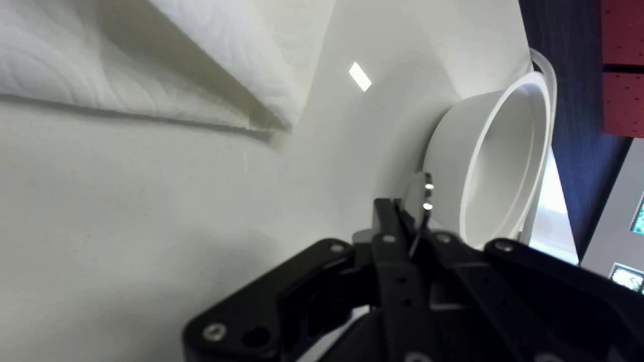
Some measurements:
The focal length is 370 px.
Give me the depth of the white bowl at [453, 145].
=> About 25.4 centimeters
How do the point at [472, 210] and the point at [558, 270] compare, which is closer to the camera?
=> The point at [558, 270]
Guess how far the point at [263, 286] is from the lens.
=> About 10.1 centimeters
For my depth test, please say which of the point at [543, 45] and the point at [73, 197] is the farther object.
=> The point at [543, 45]
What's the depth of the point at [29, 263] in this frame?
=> About 13.3 centimeters
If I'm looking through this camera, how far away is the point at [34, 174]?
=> About 12.7 centimeters
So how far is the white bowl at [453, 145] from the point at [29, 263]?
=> About 23.5 centimeters
